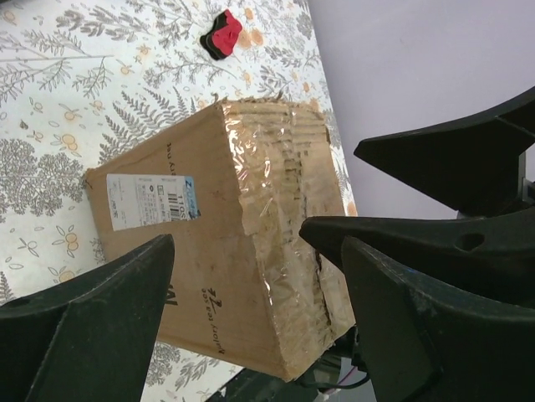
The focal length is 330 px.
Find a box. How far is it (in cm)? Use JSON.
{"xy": [240, 172], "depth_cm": 17.6}
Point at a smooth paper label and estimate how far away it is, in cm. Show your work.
Location: (144, 200)
Opposite edges: (149, 175), (156, 224)
Size in the image = √((156 - 149)² + (224 - 175)²) = 49 px
Actual size ≈ 3.6 cm
Depth = focal length × actual size / size in the image = 330 × 3.6 / 49 = 24.2 cm
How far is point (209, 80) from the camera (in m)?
0.46
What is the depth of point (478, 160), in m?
0.19
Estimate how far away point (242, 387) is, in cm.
43.5
